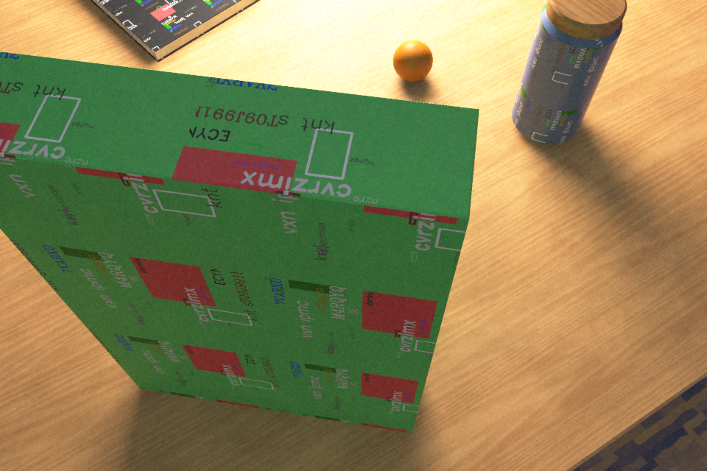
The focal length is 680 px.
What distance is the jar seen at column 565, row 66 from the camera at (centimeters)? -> 55.2 centimeters
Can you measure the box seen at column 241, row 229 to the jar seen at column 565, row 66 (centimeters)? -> 37.4 centimeters
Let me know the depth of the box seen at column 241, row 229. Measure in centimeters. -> 28.1 centimeters
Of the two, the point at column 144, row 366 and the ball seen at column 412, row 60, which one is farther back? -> the ball seen at column 412, row 60
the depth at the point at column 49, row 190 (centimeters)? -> 27.9 centimeters
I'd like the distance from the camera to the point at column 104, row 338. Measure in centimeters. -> 43.3 centimeters
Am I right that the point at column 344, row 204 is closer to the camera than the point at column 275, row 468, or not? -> yes
